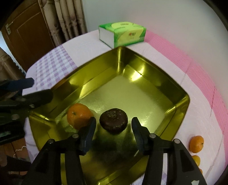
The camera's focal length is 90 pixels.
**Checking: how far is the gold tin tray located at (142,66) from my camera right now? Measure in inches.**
6.5

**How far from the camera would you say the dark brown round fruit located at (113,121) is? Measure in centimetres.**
11.5

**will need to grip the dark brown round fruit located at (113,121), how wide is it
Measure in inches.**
1.5

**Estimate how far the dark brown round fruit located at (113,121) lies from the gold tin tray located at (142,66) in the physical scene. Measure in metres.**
0.121

